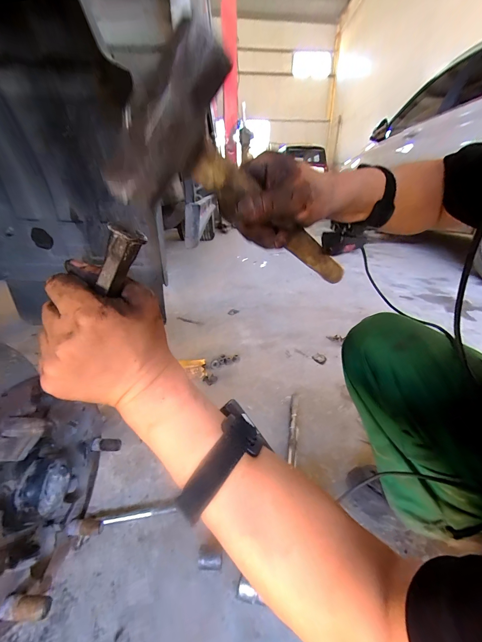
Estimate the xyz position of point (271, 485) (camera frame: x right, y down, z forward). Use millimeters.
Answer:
(21, 115, 193)

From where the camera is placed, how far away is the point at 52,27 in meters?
0.346

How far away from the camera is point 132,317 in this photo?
0.206m

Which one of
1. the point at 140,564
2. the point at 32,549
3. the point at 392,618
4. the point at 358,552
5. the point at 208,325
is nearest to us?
the point at 392,618

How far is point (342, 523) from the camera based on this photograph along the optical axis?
183 millimetres

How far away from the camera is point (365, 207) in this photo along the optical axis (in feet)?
1.046

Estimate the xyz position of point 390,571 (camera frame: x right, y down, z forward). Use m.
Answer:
(0.088, 0.147, 0.162)

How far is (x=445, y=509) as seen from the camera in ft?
1.464

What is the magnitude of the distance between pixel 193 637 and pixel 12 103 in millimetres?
860

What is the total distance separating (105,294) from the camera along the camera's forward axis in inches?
7.96

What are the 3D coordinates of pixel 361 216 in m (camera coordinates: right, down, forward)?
(0.146, -0.126, 0.334)

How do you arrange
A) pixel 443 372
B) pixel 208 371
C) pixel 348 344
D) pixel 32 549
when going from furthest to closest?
pixel 208 371
pixel 348 344
pixel 443 372
pixel 32 549

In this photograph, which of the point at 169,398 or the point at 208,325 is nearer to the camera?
the point at 169,398

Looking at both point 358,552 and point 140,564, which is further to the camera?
point 140,564

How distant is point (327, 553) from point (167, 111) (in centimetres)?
27.7

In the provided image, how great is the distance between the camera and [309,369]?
0.969 m

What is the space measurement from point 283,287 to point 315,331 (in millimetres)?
605

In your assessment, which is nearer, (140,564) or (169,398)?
(169,398)

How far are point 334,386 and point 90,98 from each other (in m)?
0.900

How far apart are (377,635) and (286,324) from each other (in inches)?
47.85

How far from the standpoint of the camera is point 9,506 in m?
0.223

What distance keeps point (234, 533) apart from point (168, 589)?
41.4cm

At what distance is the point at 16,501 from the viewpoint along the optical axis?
0.223m
